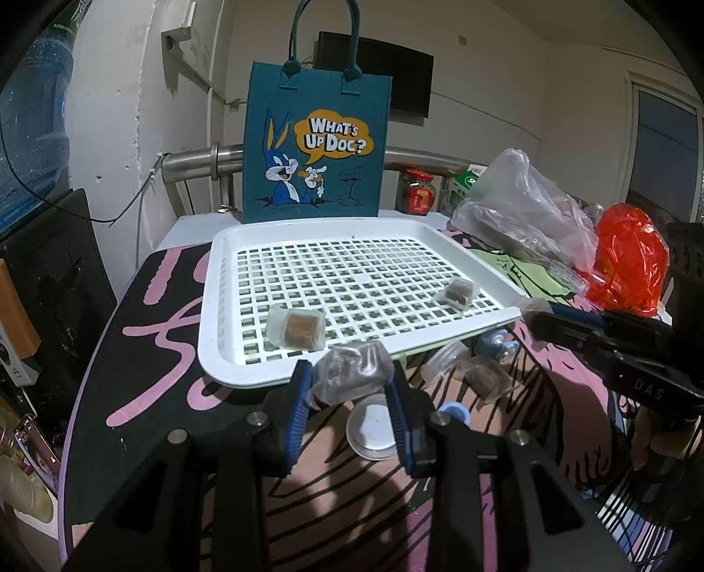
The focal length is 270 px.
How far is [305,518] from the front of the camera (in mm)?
107

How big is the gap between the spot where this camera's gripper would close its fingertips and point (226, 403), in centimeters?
9.8

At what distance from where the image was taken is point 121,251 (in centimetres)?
35.0

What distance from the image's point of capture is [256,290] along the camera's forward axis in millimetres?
258

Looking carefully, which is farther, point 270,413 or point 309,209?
point 309,209

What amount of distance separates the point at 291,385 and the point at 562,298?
0.43 meters

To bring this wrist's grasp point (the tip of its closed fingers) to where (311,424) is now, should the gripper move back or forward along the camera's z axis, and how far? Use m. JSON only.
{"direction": "forward", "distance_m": 0.030}

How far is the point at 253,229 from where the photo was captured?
0.34 m

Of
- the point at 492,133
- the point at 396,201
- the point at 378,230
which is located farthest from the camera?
the point at 492,133

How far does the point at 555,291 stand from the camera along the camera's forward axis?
346 mm

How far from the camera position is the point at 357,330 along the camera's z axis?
0.22m

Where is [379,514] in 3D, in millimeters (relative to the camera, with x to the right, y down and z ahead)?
(17, 120, 113)

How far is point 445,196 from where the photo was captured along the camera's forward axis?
2.052 feet

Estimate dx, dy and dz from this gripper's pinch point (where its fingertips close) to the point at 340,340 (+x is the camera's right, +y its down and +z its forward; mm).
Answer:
(-6, -1, 81)

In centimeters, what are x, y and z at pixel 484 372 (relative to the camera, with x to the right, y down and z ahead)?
(10.5, 5.8, 18.5)

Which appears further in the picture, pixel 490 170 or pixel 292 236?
pixel 490 170

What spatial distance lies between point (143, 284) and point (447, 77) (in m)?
2.09

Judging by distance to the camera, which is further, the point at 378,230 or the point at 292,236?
the point at 378,230

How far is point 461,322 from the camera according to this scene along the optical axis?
0.20 m

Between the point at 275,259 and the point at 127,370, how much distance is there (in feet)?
0.68

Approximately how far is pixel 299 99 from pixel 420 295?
1.262ft

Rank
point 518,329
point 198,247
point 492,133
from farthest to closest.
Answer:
1. point 492,133
2. point 198,247
3. point 518,329

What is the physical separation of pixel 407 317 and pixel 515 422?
13.5 centimetres

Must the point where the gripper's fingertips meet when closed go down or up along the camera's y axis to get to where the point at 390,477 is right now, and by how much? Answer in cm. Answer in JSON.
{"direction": "down", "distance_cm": 7.2}

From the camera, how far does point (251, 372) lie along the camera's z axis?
14.7 centimetres

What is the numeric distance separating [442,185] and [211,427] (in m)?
0.69

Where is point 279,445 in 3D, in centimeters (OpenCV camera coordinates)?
(-2.1, 4.4, 6.9)
